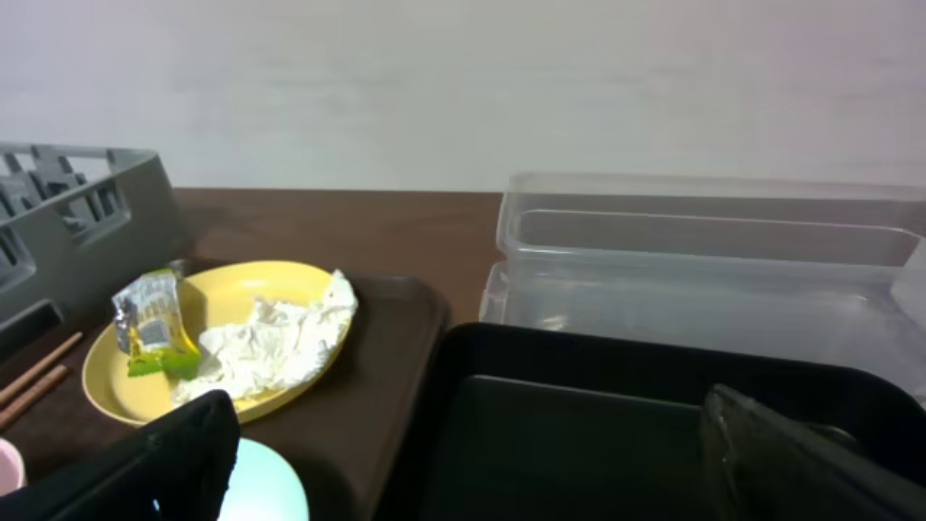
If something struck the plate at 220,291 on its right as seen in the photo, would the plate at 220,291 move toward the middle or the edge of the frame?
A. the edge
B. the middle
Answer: A
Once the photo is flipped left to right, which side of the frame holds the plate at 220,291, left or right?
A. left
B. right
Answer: B
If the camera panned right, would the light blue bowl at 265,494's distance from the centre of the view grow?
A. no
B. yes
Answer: B
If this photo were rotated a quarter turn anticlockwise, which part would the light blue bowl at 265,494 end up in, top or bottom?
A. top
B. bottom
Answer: B
